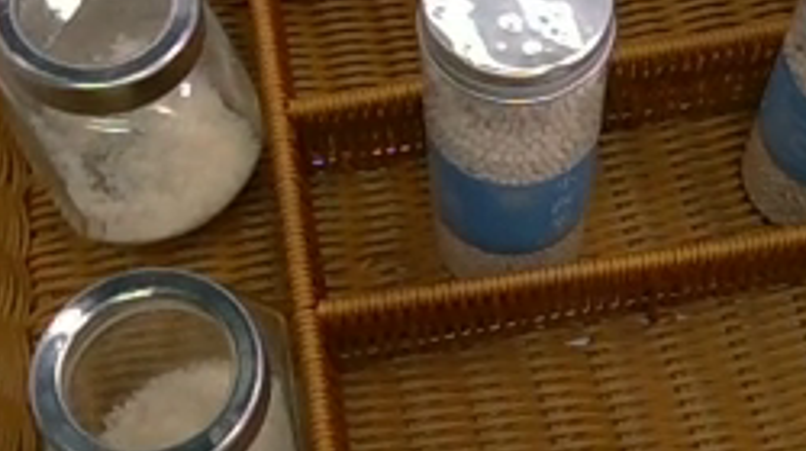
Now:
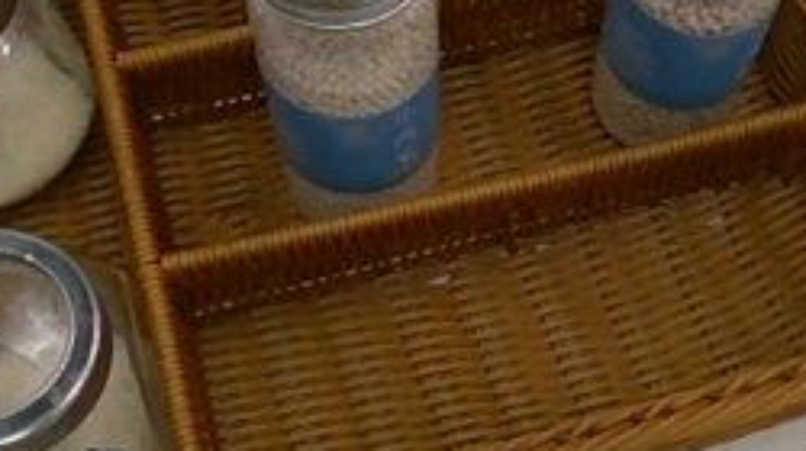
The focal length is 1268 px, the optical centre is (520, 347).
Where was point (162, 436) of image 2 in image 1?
out of view
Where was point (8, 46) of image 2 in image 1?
[188, 89]
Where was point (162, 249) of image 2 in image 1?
[318, 295]
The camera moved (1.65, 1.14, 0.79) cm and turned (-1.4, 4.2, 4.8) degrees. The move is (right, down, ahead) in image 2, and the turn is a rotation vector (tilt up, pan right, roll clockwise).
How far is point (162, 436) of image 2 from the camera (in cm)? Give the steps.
In image 1: out of view, so can't triangulate
Depth ≈ 40.7 cm
